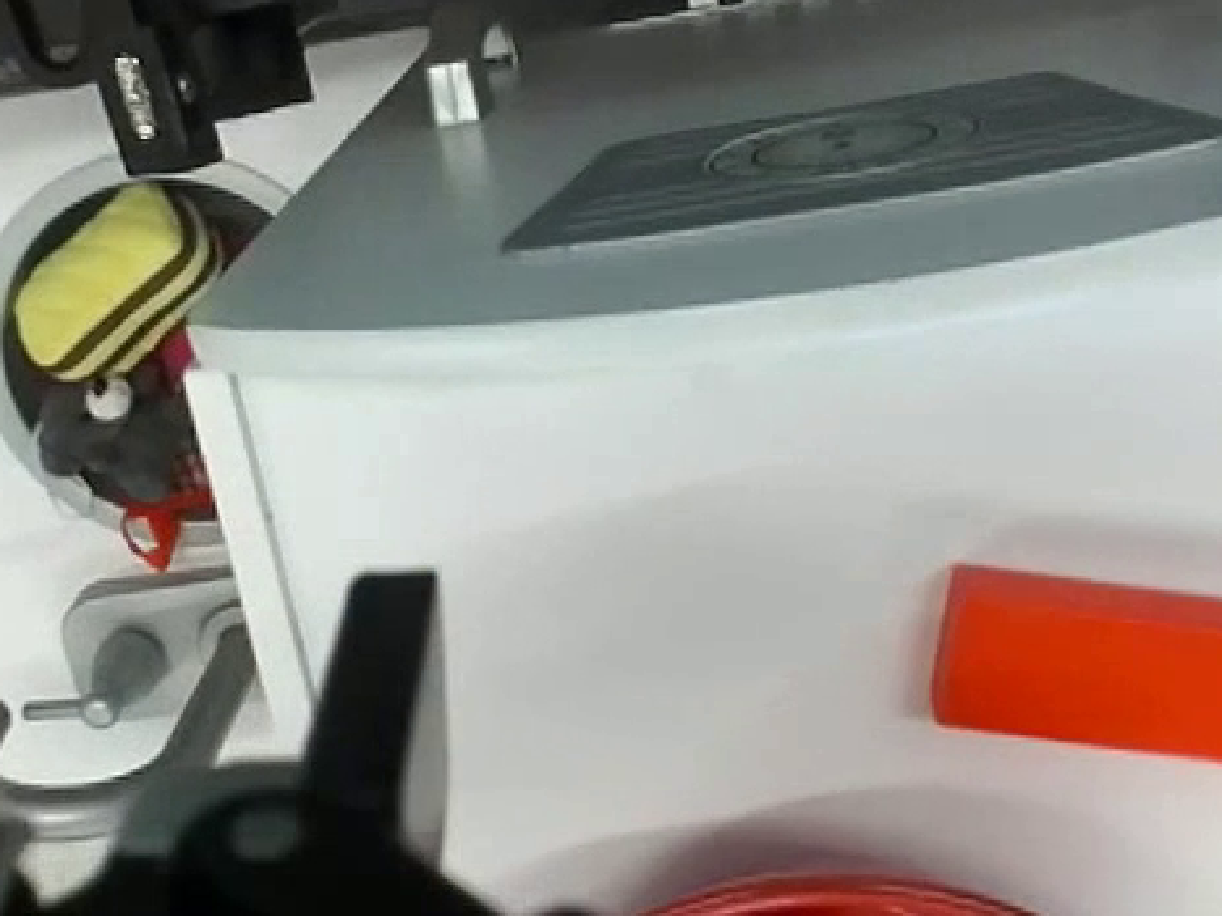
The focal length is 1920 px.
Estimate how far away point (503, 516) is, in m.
0.374
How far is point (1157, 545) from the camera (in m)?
0.370
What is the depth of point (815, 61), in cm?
49.6
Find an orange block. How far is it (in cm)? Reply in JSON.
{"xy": [1079, 660], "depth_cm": 36.5}
